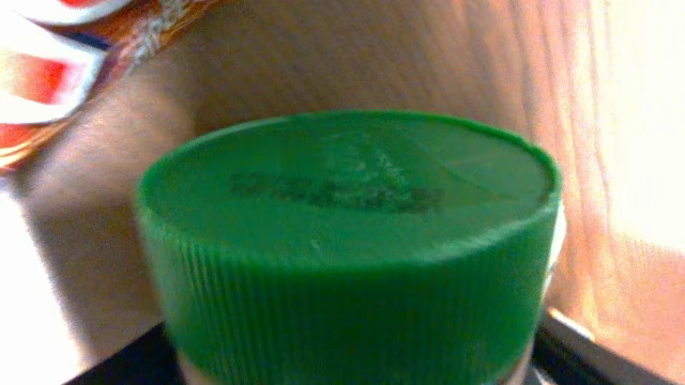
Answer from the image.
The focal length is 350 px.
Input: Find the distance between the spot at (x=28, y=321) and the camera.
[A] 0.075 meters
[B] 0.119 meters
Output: A
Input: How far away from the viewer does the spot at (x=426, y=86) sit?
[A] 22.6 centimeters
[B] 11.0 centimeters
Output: B
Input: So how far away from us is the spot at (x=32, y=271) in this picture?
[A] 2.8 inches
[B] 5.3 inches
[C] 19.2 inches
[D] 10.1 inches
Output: A
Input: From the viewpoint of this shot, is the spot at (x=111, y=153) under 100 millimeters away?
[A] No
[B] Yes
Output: B
